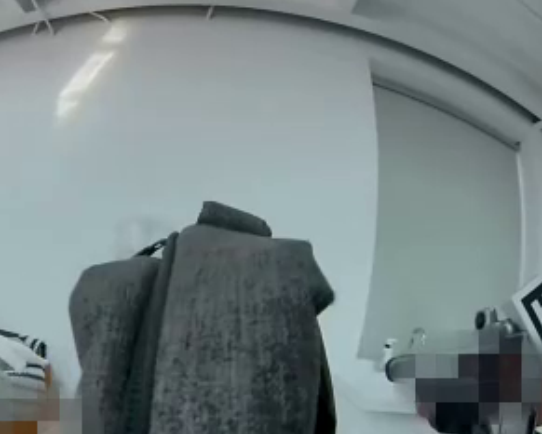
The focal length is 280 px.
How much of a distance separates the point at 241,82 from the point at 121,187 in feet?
2.861

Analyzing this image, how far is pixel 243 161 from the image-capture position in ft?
4.931

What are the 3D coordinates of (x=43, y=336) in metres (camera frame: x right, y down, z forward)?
(-1.142, 0.579, 1.027)

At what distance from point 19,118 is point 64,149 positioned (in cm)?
43.4

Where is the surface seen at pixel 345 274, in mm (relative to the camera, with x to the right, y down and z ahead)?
(384, 277, 1508)

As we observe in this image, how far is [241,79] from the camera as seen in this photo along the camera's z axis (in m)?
1.624

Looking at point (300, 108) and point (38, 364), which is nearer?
point (38, 364)

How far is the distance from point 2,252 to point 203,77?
151.3cm

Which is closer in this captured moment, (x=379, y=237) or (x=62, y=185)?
(x=62, y=185)

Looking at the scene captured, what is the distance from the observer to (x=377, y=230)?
1.614 meters

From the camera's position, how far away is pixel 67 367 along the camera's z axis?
1.024 meters

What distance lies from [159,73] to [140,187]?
2.290 feet

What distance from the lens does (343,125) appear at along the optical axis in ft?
5.582

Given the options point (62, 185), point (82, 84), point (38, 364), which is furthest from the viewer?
point (82, 84)

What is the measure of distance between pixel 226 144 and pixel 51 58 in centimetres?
127.7

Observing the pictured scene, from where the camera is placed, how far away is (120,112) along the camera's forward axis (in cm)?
142.1

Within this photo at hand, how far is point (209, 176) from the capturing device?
1.443 m

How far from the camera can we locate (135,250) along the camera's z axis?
3.327 feet

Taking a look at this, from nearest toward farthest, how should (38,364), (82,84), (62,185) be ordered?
(38,364), (62,185), (82,84)

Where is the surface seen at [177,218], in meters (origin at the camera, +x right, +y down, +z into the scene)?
(-0.442, -0.003, 1.354)

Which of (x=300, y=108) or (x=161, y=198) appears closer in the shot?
(x=161, y=198)

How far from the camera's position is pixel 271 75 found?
167.2 cm

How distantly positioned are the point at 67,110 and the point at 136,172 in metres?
0.604
